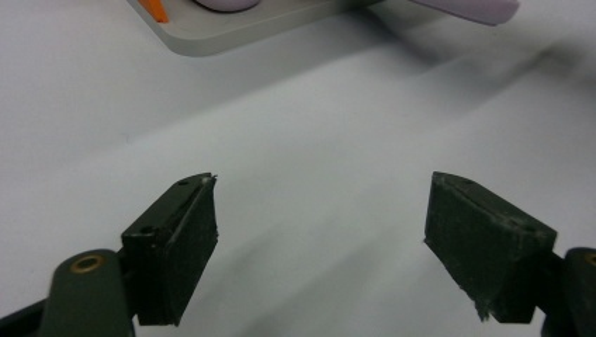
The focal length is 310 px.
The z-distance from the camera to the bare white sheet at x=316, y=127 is 17 centimetres.
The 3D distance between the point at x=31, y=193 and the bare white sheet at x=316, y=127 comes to 13 centimetres.
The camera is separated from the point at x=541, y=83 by 21 centimetres.
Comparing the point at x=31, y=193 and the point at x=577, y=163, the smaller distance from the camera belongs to the point at x=31, y=193.
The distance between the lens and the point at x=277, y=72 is 19 centimetres.
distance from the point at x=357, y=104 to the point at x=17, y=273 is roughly 17 centimetres
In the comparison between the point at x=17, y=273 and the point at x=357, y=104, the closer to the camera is the point at x=17, y=273.
